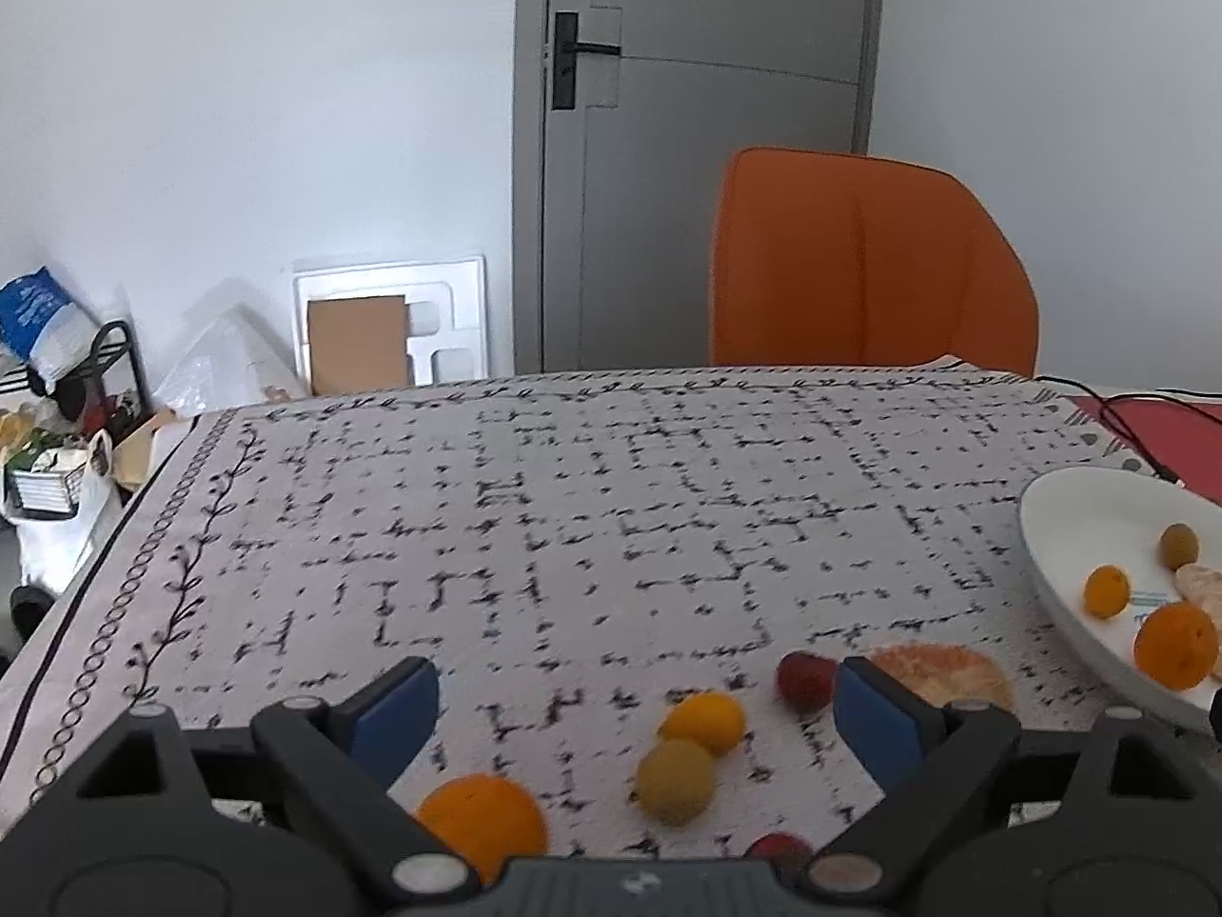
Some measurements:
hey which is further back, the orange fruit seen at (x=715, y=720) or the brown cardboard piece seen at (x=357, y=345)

brown cardboard piece

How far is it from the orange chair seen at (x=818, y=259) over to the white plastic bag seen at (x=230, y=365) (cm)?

126.9

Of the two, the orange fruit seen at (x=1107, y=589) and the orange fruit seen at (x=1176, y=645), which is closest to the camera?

orange fruit seen at (x=1176, y=645)

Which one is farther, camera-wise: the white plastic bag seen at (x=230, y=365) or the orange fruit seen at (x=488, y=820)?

white plastic bag

